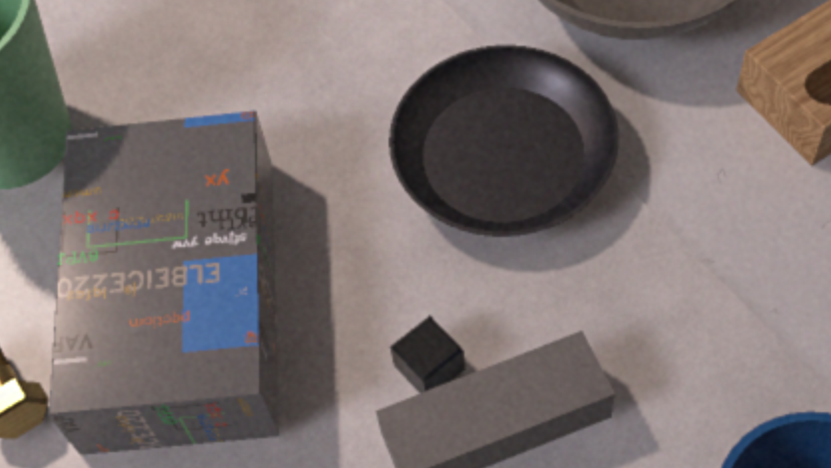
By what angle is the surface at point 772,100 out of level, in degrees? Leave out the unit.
90
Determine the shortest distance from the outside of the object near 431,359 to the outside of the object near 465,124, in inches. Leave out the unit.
1.7
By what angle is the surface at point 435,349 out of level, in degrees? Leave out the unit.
0
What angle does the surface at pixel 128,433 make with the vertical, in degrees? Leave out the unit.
0
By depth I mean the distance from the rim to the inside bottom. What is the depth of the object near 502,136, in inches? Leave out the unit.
0.5
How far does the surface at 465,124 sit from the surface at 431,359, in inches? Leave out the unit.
4.9
